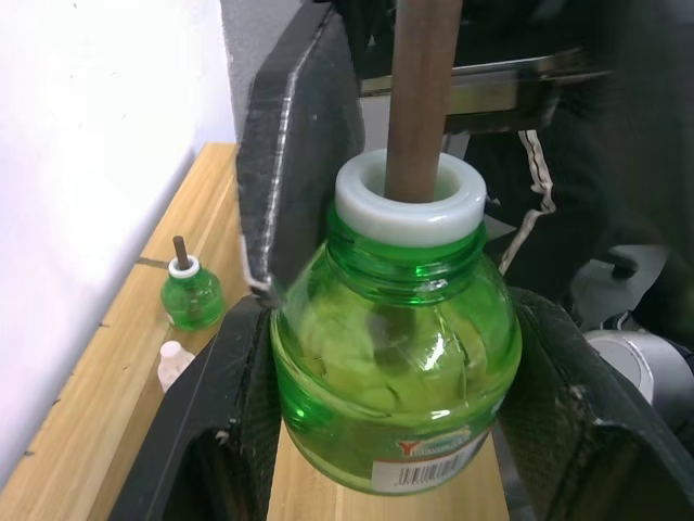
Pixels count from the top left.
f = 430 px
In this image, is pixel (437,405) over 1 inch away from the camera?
yep

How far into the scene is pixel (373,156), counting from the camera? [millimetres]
69 millimetres from the camera.

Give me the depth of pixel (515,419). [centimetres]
Looks like 7.8 centimetres.

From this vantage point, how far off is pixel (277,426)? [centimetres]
I'd say 7.8 centimetres.

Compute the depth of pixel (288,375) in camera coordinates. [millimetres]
71 millimetres, roughly.

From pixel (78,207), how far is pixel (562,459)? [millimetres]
~367 millimetres

